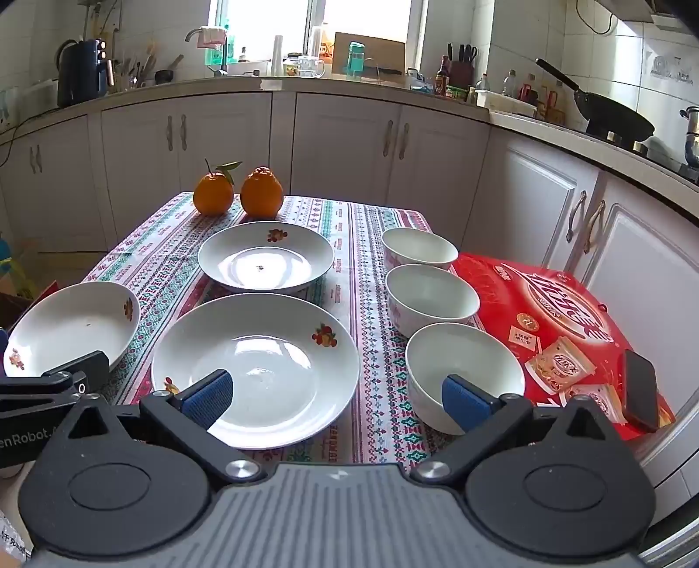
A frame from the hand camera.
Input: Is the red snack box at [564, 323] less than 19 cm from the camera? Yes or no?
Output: no
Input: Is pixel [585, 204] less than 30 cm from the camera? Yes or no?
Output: no
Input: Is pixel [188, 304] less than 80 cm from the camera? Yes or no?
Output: yes
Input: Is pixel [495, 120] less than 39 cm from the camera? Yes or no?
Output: no
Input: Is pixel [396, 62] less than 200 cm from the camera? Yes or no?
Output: yes
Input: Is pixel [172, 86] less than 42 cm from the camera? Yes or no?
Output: no
